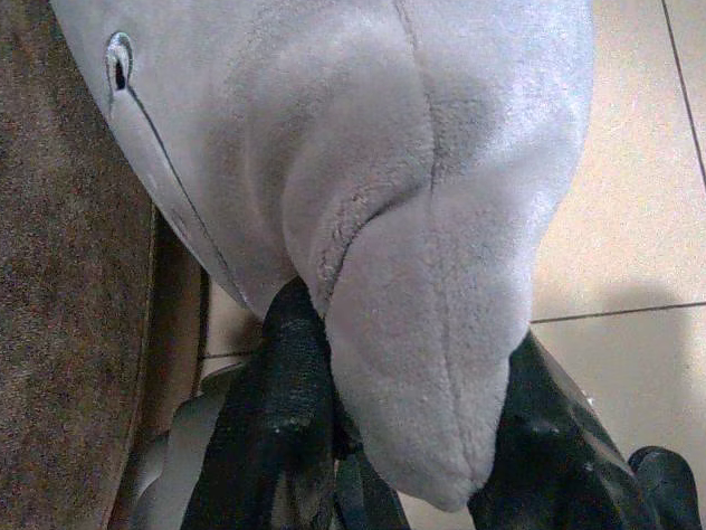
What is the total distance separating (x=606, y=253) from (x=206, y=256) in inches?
21.73

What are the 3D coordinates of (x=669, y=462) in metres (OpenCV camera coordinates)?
(0.357, 0.222, 0.512)

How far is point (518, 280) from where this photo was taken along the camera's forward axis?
5.9cm

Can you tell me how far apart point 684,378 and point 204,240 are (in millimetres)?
607

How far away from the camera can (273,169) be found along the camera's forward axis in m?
0.078

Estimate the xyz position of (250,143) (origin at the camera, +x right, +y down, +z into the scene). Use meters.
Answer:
(-0.018, -0.021, 0.079)

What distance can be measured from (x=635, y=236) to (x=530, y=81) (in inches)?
22.79

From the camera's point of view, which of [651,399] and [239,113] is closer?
[239,113]

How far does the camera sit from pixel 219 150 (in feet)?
0.286

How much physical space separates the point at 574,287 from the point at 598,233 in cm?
7.5

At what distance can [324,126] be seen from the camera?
0.220 ft

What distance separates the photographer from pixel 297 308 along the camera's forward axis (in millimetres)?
74

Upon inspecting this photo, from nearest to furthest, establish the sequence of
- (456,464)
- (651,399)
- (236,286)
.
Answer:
(456,464), (236,286), (651,399)

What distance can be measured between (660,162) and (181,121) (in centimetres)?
63.2

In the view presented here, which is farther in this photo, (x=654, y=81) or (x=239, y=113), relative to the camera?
(x=654, y=81)

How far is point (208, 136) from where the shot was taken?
0.088 m

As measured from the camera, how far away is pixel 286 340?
0.220 ft

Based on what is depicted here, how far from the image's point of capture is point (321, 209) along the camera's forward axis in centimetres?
6.8

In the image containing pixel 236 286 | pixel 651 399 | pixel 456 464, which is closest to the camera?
pixel 456 464

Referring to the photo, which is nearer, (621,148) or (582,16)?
(582,16)

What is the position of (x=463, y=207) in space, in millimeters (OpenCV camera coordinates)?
(14, -8, 60)

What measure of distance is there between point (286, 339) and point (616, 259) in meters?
0.581

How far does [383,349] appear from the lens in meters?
0.061
